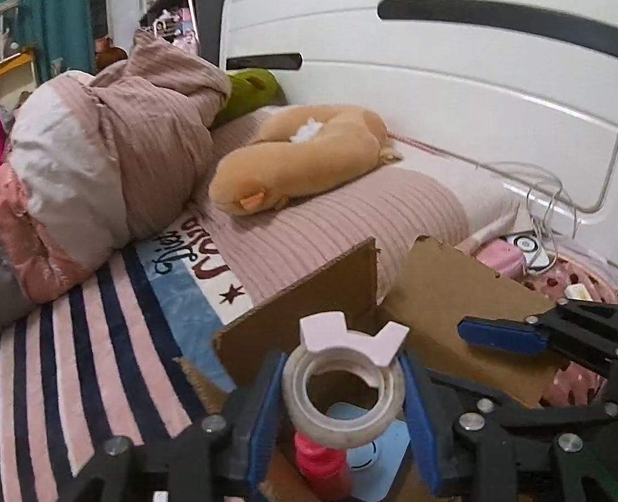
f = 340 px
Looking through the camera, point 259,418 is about 8.3 centimeters away.
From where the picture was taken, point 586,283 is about 36.5 centimeters away.
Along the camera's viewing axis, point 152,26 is 161.3 centimeters out.
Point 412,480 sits 22.7 centimeters from the camera.
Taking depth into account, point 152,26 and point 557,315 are 234.3 centimeters apart.
